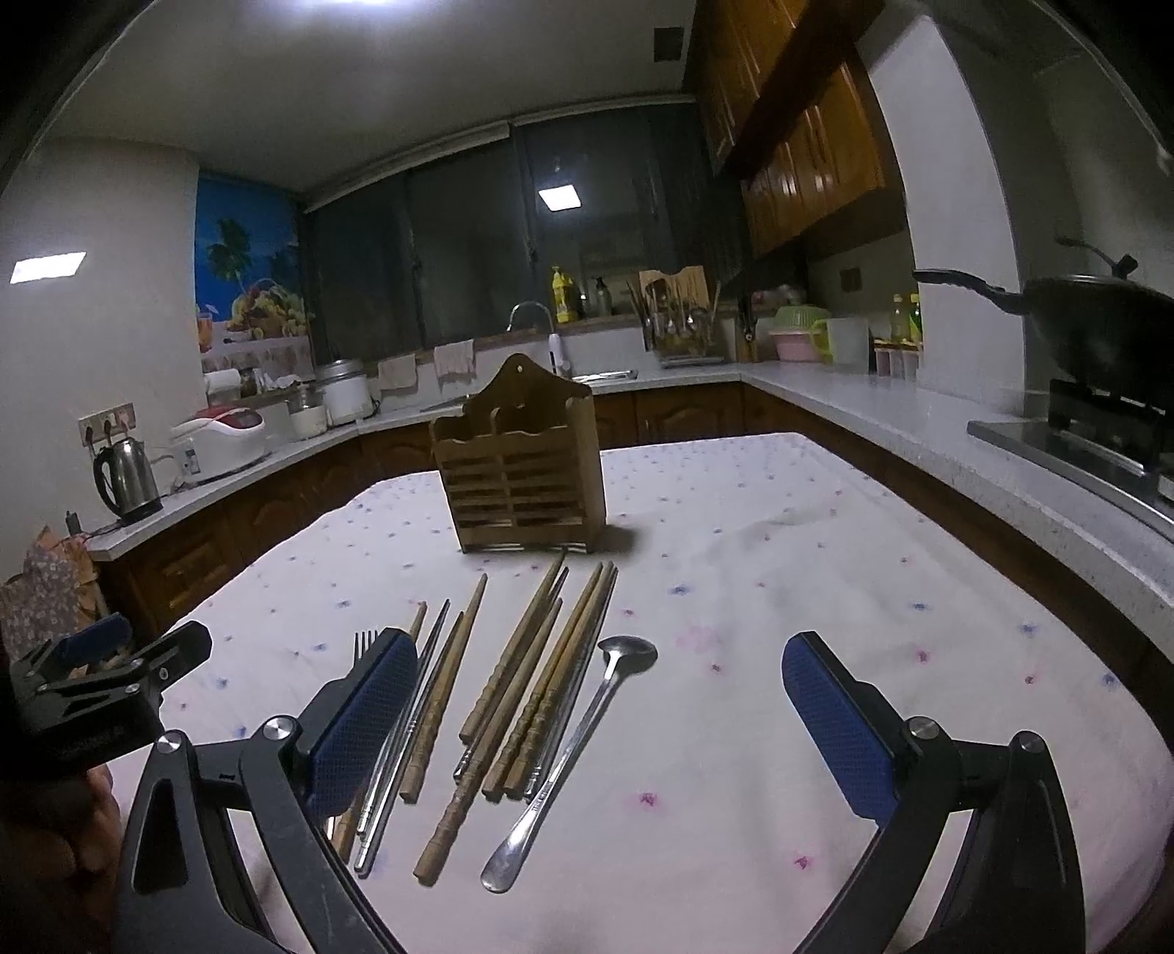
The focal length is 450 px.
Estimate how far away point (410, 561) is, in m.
0.442
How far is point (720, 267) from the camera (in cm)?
185.3
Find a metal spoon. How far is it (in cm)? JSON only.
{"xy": [629, 654], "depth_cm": 26.3}
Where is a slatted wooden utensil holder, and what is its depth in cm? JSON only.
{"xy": [519, 459], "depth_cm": 39.8}
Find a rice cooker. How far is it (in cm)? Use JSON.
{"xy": [218, 442], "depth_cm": 98.2}
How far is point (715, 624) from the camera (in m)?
0.277
